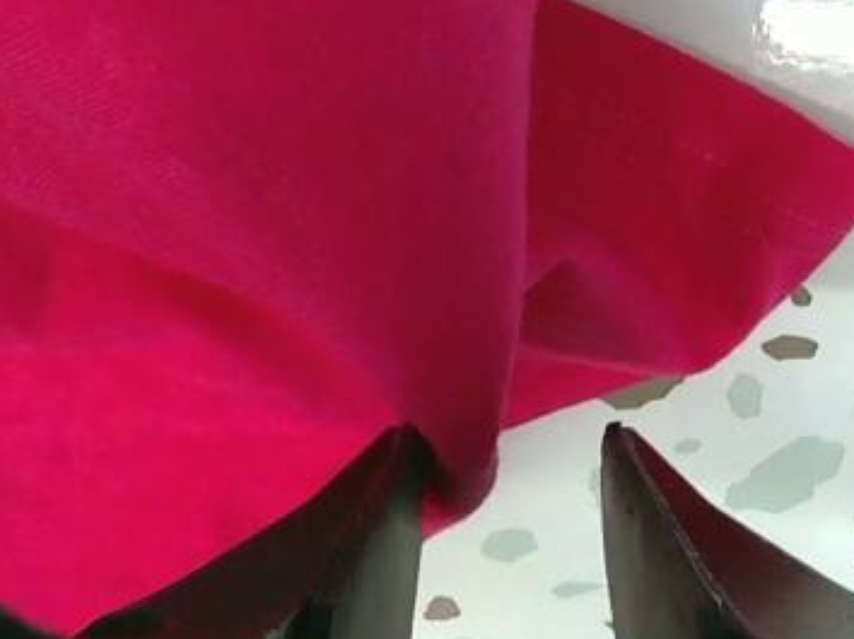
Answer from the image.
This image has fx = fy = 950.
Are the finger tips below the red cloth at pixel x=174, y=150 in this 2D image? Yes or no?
yes
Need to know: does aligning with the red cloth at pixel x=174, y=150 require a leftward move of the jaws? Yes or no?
yes
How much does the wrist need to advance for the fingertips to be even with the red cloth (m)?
roughly 0.010 meters
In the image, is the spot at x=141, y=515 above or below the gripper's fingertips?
below
